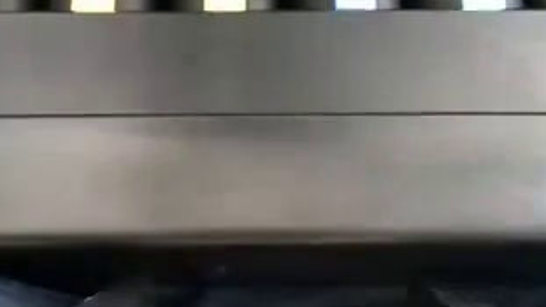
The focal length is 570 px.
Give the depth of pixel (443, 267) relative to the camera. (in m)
0.097
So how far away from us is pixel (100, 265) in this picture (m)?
0.088
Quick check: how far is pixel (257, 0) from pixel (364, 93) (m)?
0.024
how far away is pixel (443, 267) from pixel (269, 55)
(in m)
0.046
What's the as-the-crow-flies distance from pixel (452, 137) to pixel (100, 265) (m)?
0.058
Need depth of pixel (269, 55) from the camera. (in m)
0.091
